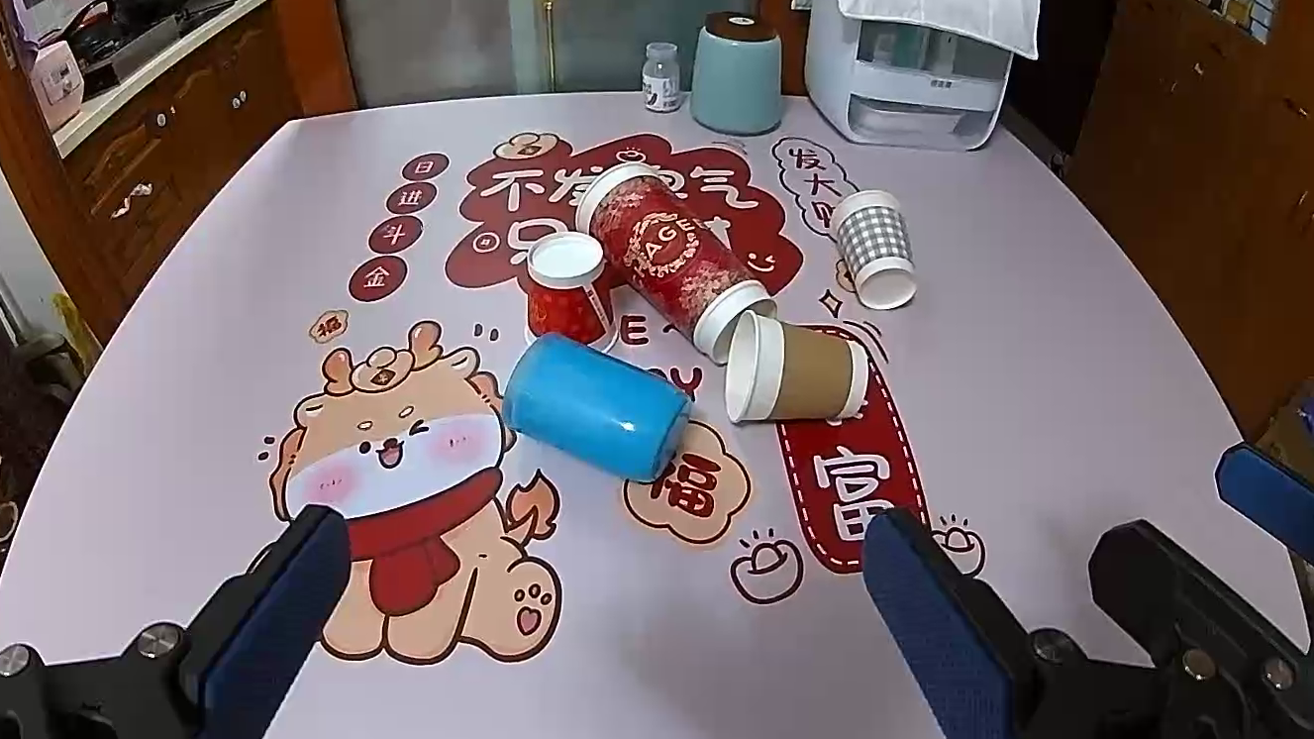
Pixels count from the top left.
Looking from the camera, should the label 'the small red cup near (566, 300) is on the left of the brown paper cup near (787, 371)' be rejected?
=> No
Suppose the brown paper cup near (787, 371) gets towed away from the small red cup near (566, 300). Which side of the brown paper cup near (787, 371) is at the front, left or right?
=> Right
If a loop walks image rows from top to bottom, which of the teal canister or the small red cup near (566, 300) does it hit first?
=> The teal canister
